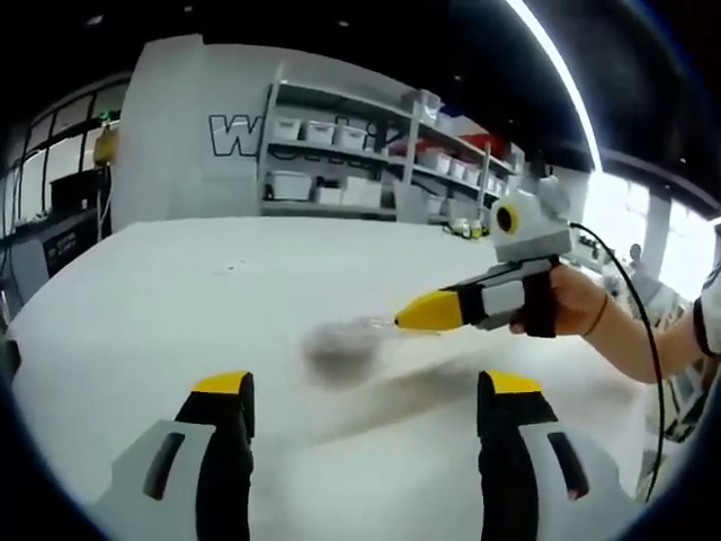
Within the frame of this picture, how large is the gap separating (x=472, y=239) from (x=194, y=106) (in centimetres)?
251.0

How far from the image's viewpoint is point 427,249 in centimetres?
74.6

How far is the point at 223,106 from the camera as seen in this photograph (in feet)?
4.838

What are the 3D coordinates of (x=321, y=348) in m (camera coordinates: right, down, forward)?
(-0.045, 0.080, 0.230)

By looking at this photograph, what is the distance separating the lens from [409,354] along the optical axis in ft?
0.798

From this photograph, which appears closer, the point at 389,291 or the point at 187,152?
the point at 389,291

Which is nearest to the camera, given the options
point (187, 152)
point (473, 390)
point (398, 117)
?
point (473, 390)

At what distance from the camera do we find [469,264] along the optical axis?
26.02 inches

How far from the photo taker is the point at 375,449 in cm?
13.1

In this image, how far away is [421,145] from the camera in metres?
2.370

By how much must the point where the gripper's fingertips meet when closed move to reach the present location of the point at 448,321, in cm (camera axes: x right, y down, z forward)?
(6.2, -1.4, 3.7)

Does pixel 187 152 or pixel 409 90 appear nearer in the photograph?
pixel 187 152

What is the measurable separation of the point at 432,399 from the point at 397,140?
251.7cm

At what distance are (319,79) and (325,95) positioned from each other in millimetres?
474

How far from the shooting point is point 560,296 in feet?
0.539

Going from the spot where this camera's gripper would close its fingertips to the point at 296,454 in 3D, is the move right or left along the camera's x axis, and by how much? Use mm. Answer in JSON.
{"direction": "left", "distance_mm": 43}

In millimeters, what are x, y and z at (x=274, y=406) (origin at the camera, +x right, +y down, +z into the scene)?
(-70, 104, 151)

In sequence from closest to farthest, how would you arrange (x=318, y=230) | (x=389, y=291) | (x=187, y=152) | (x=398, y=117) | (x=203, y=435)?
(x=203, y=435) < (x=389, y=291) < (x=318, y=230) < (x=187, y=152) < (x=398, y=117)

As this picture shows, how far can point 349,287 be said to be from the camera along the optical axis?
15.08 inches

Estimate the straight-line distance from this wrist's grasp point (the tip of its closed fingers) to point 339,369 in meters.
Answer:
0.095

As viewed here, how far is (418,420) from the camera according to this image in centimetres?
15.9

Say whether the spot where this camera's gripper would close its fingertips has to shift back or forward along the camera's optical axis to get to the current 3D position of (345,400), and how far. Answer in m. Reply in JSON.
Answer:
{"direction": "forward", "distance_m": 0.048}

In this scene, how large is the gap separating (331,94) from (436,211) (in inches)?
65.38

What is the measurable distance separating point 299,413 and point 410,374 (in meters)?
0.112

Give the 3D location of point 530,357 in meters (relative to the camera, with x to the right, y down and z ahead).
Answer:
(0.220, 0.117, 0.249)

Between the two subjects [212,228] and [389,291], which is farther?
[212,228]

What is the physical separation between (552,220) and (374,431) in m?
0.233
